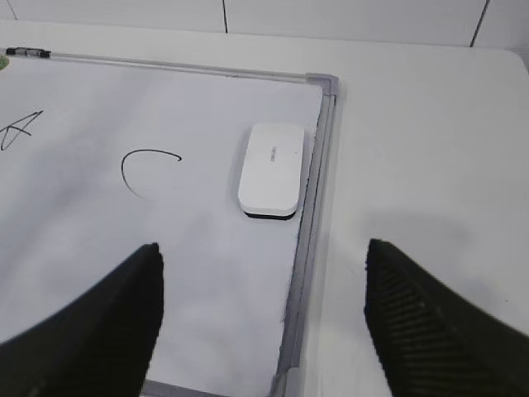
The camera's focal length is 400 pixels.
Operator: Would the green sticker @ [4, 61] need a longer hook than the white eraser @ [270, 178] to pull it in to the camera?
Robot: yes
Operator: Suppose the robot is aiming for the thin black curve @ [138, 150] but is positioned above the white eraser @ [270, 178] by mistake. To fix this, should it move left or right?
Robot: left
Operator: Suppose a leash fixed at the camera lets a toy go as far as the white eraser @ [270, 178] at most. Could the toy get to the green sticker @ [4, 61]?
Robot: no
Operator: A mislabeled point sits on the white eraser @ [270, 178] although it was supposed to mark the thin black curve @ [138, 150]. Is the mistake an offset to the right or left?
Robot: right
